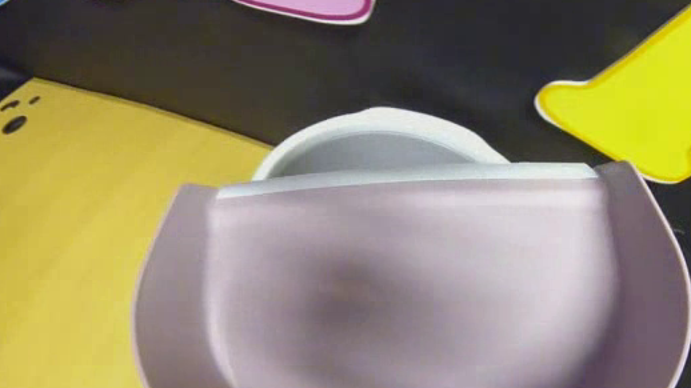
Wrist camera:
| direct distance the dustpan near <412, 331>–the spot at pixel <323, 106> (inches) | 13 |
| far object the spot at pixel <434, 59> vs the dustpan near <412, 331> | spot at pixel <434, 59> |
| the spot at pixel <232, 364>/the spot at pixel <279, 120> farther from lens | spot at pixel <279, 120> |
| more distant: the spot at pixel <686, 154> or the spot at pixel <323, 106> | spot at pixel <323, 106> |
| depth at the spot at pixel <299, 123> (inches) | 18 |
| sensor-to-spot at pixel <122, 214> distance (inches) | 18 |
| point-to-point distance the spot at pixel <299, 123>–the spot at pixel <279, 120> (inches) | 1 |
